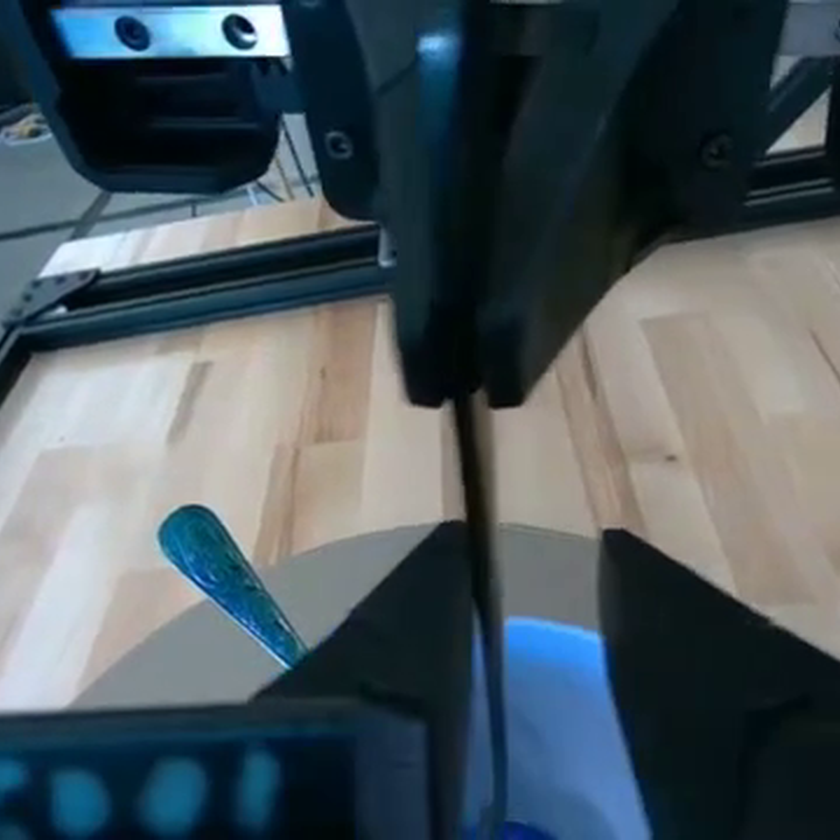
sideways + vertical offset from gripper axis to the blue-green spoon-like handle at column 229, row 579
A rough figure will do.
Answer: 89 millimeters to the left; 71 millimeters down
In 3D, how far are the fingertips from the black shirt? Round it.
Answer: I can't spot any black shirt.
